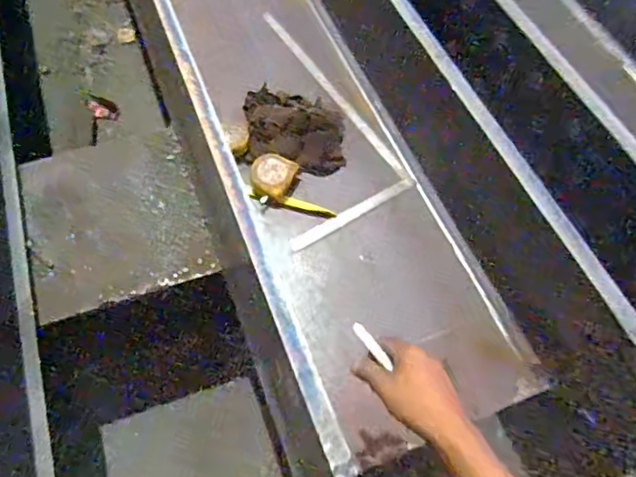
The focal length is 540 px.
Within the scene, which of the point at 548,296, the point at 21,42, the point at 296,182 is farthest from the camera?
the point at 21,42

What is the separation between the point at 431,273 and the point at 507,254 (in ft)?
0.38

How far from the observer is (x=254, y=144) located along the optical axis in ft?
2.99

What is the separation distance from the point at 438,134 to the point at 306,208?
10.44 inches

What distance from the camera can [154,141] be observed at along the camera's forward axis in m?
1.19

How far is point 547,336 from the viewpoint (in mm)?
770

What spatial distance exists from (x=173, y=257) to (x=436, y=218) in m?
0.53

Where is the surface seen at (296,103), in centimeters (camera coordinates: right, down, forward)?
(-3.8, -24.0, 93.1)

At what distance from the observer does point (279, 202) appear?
3.016 feet

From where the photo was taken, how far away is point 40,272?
1050 mm

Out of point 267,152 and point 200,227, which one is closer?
point 267,152

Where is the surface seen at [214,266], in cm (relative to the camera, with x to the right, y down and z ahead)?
(-21.6, 5.7, 111.6)

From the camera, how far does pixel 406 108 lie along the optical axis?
98.4 cm

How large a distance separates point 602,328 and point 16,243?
1016mm

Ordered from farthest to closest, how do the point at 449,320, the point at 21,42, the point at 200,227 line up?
1. the point at 21,42
2. the point at 200,227
3. the point at 449,320

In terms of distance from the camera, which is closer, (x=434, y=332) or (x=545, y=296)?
(x=545, y=296)

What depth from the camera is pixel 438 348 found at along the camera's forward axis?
0.85 metres

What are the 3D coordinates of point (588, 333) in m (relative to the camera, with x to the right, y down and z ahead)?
(0.338, 0.117, 0.715)

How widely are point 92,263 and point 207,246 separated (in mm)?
239

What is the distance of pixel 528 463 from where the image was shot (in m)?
0.75

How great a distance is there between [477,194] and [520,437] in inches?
13.99

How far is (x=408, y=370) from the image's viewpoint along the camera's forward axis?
0.55m
